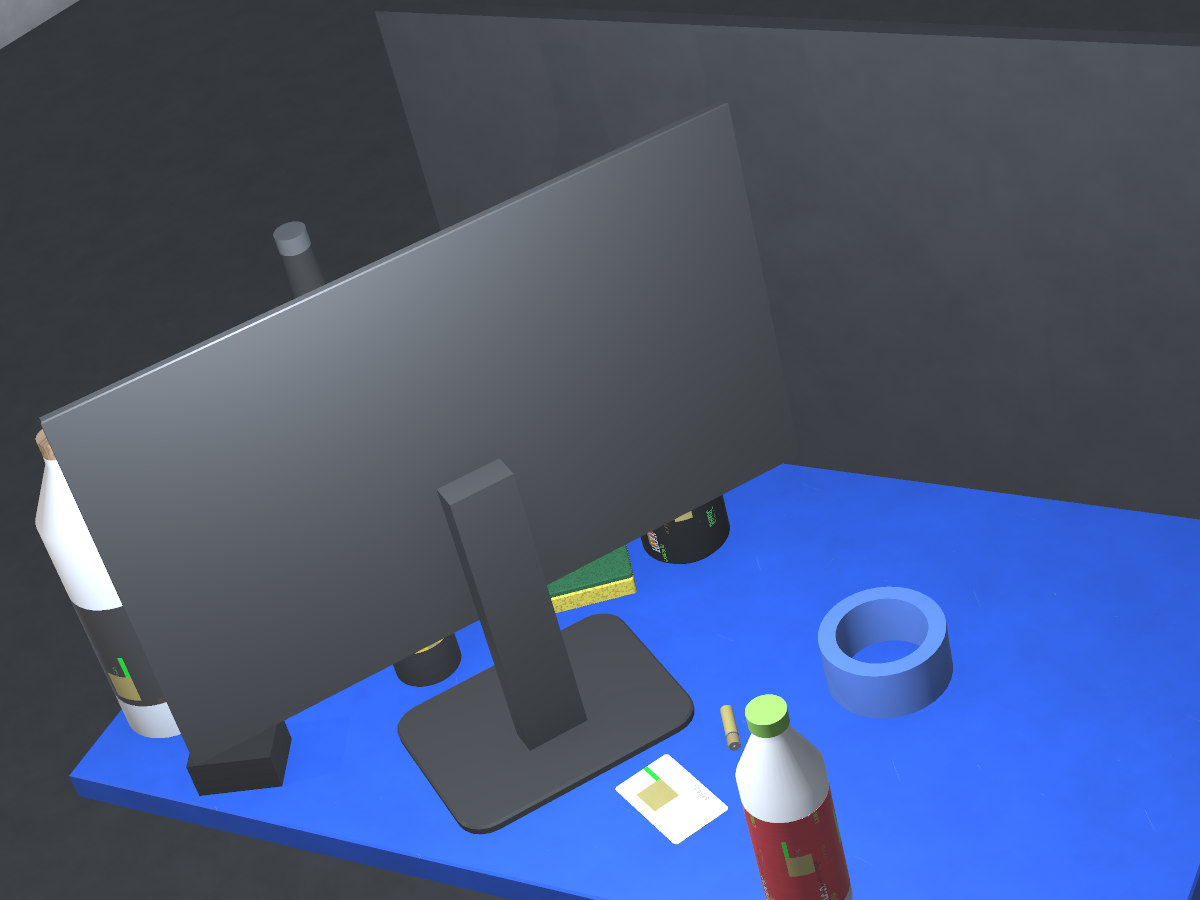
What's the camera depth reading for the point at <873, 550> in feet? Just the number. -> 6.8
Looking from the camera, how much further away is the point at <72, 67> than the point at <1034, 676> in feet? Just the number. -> 10.6
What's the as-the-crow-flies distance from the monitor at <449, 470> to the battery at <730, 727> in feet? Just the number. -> 1.1
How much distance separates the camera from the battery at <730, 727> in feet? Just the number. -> 6.3
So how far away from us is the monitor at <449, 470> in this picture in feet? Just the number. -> 5.9
